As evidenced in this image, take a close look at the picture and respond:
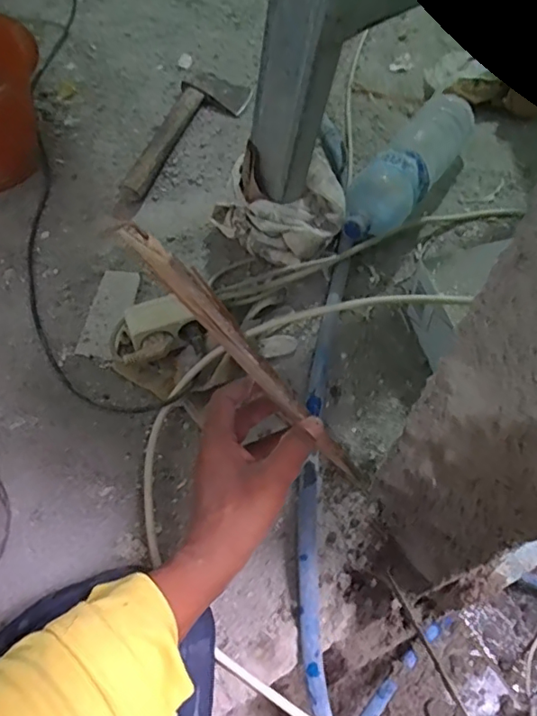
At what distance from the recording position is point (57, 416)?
0.622 meters

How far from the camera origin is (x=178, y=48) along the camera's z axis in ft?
3.178

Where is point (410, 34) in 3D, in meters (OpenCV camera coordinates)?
(0.274, -0.624, 1.022)

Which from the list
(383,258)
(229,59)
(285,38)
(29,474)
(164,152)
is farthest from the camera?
(229,59)

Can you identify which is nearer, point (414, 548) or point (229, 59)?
point (414, 548)

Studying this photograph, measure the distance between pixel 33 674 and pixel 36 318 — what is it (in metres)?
0.469

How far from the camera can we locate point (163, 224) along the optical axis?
759 millimetres

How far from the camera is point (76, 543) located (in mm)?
544

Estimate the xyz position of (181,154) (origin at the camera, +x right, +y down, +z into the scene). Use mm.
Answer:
(-136, -318, 829)

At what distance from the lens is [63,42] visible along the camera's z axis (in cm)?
98.5

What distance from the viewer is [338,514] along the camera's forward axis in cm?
55.8

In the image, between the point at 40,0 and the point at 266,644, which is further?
the point at 40,0

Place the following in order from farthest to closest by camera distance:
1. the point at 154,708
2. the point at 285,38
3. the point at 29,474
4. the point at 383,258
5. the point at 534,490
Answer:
the point at 383,258 > the point at 29,474 > the point at 285,38 > the point at 154,708 > the point at 534,490

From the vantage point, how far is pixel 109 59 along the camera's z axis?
0.954 m

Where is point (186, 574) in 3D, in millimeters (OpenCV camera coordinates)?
(-56, 148, 363)

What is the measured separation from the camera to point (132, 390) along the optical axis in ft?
2.073

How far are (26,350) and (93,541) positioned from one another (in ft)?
0.842

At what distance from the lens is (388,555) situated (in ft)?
1.783

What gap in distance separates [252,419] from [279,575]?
183mm

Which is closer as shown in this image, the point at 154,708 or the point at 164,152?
the point at 154,708

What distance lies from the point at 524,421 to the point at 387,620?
45.7 cm

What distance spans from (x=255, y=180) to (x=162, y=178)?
224 millimetres

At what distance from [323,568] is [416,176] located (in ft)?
1.586
